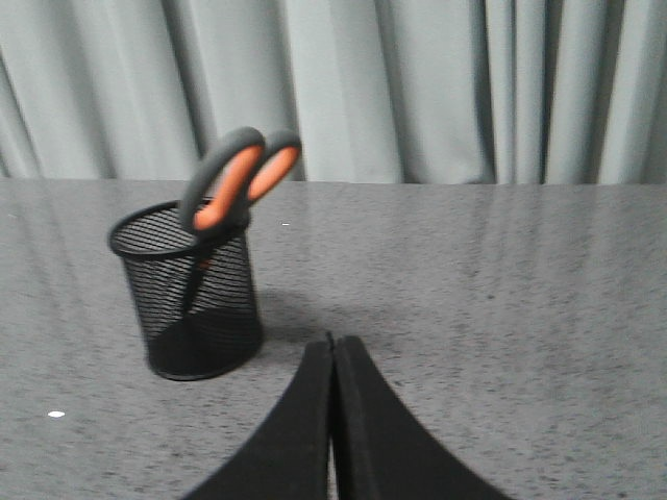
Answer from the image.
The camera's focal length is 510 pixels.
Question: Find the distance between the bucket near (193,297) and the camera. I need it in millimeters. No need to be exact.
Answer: 311 millimetres

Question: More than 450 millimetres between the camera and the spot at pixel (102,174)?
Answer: yes

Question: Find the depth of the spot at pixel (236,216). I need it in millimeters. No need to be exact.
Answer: 299 millimetres

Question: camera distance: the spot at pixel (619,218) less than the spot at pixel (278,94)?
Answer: yes

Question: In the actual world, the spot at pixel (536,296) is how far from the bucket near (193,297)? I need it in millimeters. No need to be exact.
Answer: 253 millimetres

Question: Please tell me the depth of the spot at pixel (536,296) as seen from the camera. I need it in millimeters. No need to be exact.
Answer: 392 millimetres

